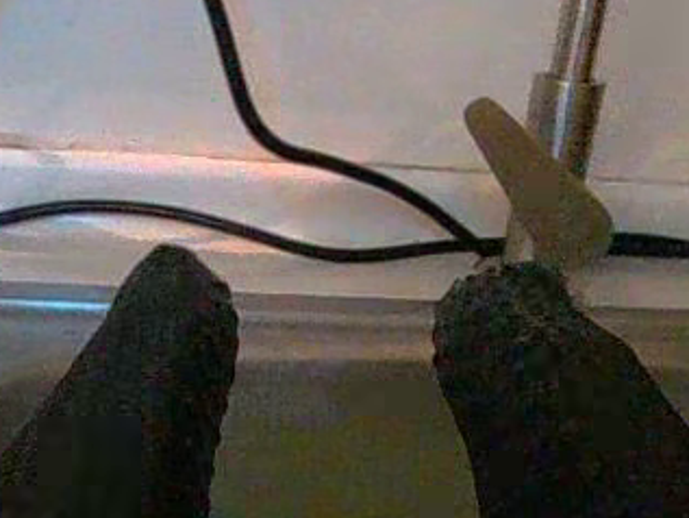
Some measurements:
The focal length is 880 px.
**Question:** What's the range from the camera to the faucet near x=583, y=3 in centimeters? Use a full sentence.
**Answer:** Relative to the camera, the faucet near x=583, y=3 sits at a depth of 32.3cm.

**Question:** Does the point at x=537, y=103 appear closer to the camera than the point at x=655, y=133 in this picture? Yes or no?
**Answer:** Yes.

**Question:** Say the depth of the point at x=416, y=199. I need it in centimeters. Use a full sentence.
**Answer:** Along the camera's viewing axis, the point at x=416, y=199 is 36.0cm out.

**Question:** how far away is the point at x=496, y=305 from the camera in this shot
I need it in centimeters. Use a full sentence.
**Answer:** The scene depth at the point at x=496, y=305 is 9.6cm.

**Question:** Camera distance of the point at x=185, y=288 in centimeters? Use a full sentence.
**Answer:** The point at x=185, y=288 has a depth from the camera of 9.3cm.

